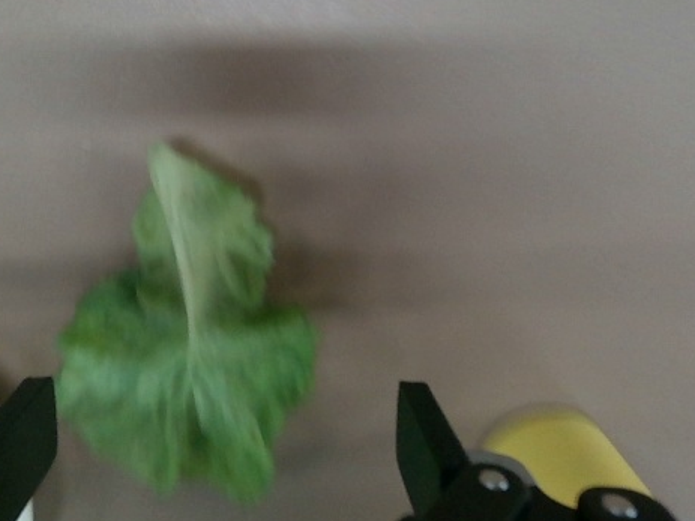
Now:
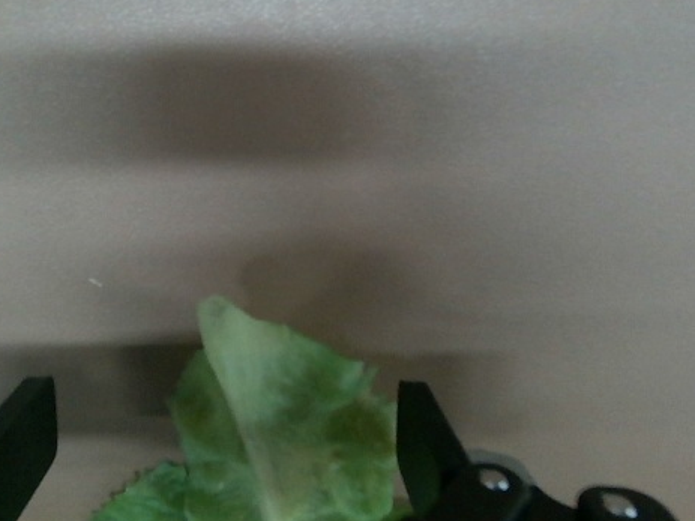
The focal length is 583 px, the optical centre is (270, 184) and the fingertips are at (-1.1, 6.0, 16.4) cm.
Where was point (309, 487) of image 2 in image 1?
[211, 271]
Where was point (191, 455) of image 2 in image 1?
[142, 258]
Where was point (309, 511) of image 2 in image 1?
[210, 287]
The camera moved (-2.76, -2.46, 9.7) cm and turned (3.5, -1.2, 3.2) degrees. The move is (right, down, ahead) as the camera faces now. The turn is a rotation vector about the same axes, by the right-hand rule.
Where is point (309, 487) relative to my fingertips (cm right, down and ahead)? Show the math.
Match in image 1: (211, 271)
Lens distortion: small
Corrected for the turn = (211, 271) rotated by (-3.5, 1.2, -3.2) degrees = (229, 310)
Shift in y = 310 - 487 = -177 px
Pixels from centre = 310 - 184 = 126 px
Depth = (focal length · move down - pixels from centre · move ahead) / shift = (583 · (-2.46) - 126 · 9.7) / (-177) = (-1434.18 - 1222.2) / (-177) = -2656.38 / (-177) = 15.0 cm
Right of the camera = (x - centre x) · depth / focal length = (309 - 270) · 15.0 / 583 = 1.0 cm
Down from the camera = (y - centre y) · depth / focal length = (487 - 184) · 15.0 / 583 = 7.8 cm
Offset = (right, down, depth) - fingertips = (1.0, 7.8, 15.0) - (-1.1, 6.0, 16.4) = (2.1, 1.8, -1.4) cm
Would closing now pinch that exact spot? maybe
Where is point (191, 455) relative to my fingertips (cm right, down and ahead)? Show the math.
Match in image 1: (142, 258)
Lens distortion: small
Corrected for the turn = (142, 258) rotated by (-3.5, 1.2, -3.2) degrees = (159, 301)
Shift in y = 301 - 455 = -154 px
Pixels from centre = 301 - 184 = 117 px
Depth = (focal length · move down - pixels from centre · move ahead) / shift = (583 · (-2.46) - 117 · 9.7) / (-154) = (-1434.18 - 1134.9) / (-154) = -2569.08 / (-154) = 16.7 cm
Right of the camera = (x - centre x) · depth / focal length = (191 - 270) · 16.7 / 583 = -2.3 cm
Down from the camera = (y - centre y) · depth / focal length = (455 - 184) · 16.7 / 583 = 7.8 cm
Offset = (right, down, depth) - fingertips = (-2.3, 7.8, 16.7) - (-1.1, 6.0, 16.4) = (-1.2, 1.8, 0.3) cm
Would closing now pinch that exact spot? no
